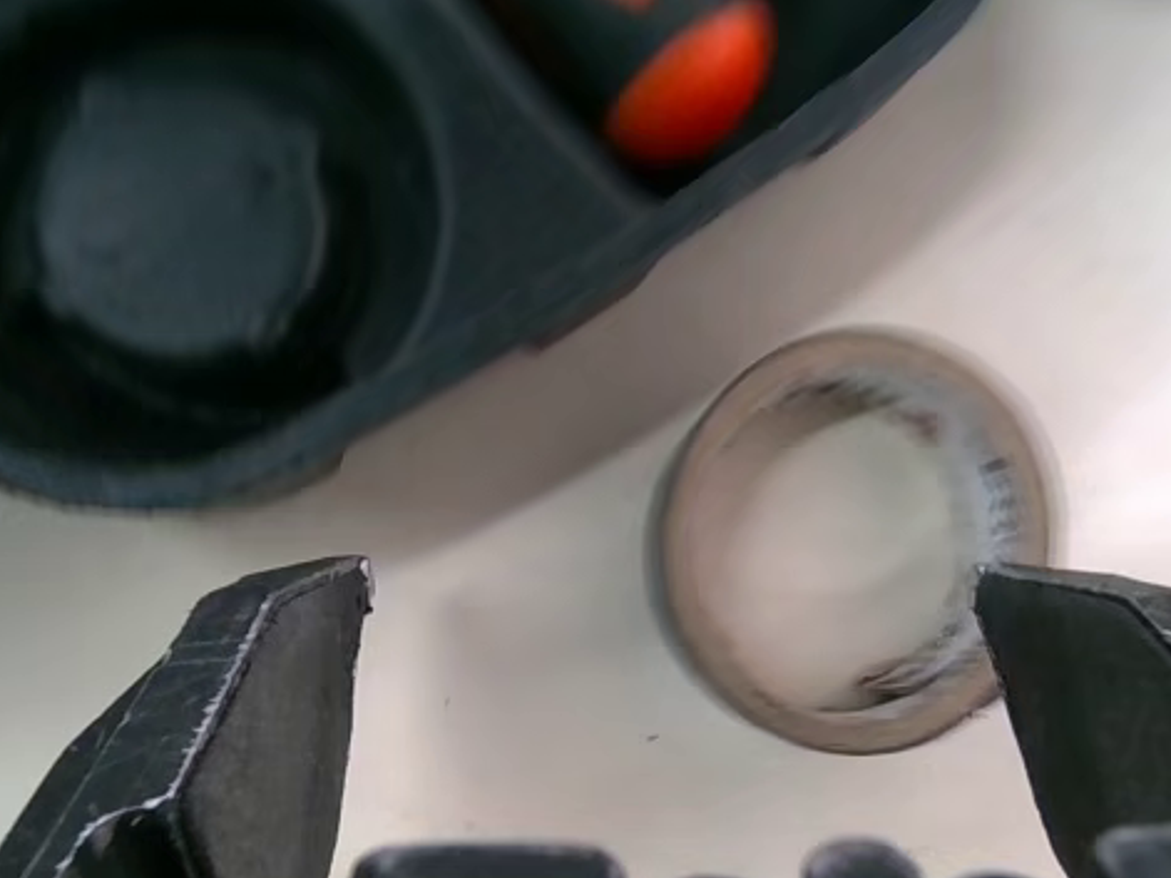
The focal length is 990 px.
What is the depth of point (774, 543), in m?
0.124
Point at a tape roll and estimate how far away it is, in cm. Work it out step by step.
Pixel: (814, 381)
Opposite edges: (774, 732), (924, 339)
Size in pixels = sqrt((924 - 774)**2 + (732 - 339)**2) = 421 px
True size ~ 5.4 cm
Distance = focal length * true size / size in pixels = 990 * 5.4 / 421 = 12.7 cm
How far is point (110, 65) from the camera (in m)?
0.112
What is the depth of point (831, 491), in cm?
12.5
